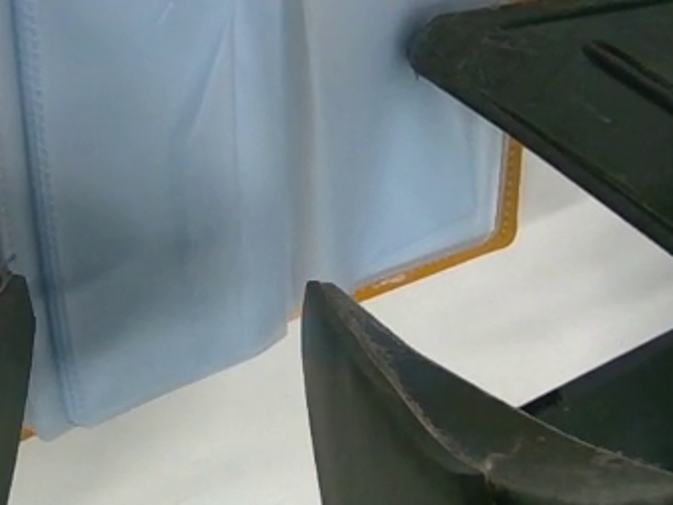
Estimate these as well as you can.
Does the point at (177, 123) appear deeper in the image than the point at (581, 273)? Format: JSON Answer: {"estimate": false}
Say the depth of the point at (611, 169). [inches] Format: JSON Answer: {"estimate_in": 7.4}
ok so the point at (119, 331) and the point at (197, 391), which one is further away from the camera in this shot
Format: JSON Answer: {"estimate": "point at (197, 391)"}
